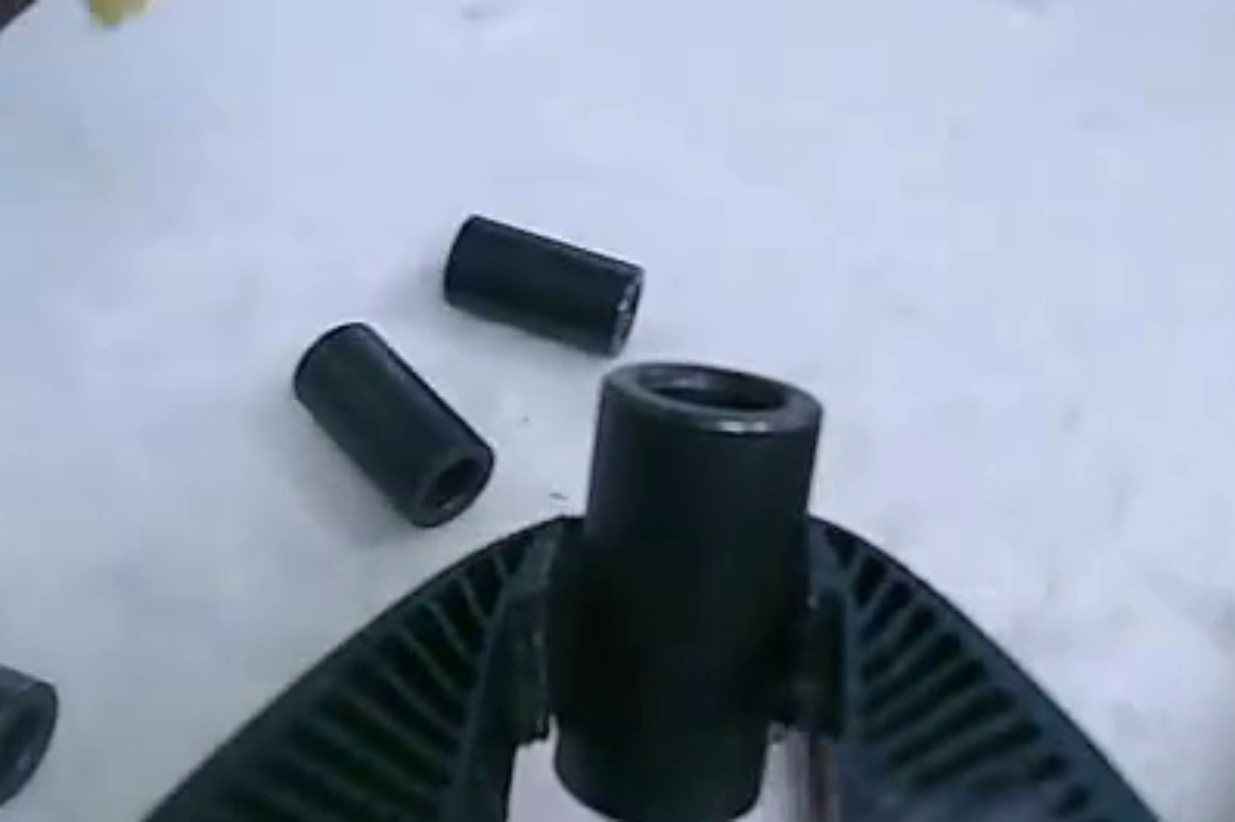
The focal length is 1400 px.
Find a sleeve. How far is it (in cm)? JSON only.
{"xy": [693, 451], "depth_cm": 11.6}
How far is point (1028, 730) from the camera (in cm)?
9.9
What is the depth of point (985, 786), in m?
0.093
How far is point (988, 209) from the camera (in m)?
0.300
